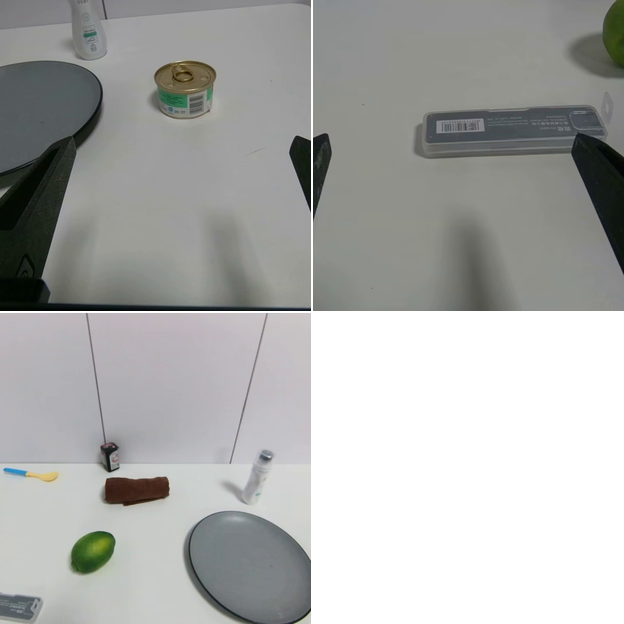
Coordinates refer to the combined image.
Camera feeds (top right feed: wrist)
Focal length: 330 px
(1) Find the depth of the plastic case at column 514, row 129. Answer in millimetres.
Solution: 235 mm
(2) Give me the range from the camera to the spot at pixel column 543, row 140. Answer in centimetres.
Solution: 23 cm
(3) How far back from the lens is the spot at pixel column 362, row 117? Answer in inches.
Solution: 11 in
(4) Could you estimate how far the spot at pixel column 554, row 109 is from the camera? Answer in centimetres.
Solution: 25 cm
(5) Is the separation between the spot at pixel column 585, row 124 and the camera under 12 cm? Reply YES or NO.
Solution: NO
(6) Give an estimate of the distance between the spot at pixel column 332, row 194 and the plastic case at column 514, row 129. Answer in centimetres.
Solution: 13 cm
